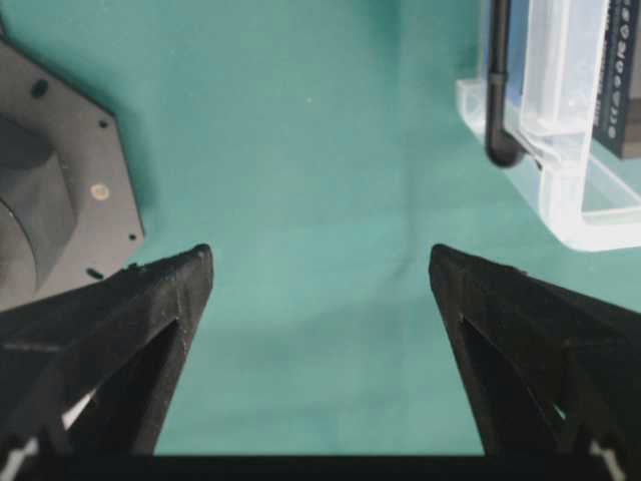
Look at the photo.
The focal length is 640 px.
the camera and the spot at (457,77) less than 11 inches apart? No
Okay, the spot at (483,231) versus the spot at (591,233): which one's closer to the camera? The spot at (591,233)
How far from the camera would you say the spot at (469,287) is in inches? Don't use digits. Five inches
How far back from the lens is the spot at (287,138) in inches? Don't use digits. Seventeen inches
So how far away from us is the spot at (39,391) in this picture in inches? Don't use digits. Four inches
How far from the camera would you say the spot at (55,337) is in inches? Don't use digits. Four inches
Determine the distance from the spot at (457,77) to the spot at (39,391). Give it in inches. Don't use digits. Fifteen inches
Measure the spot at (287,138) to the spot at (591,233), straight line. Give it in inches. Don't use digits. Eight inches
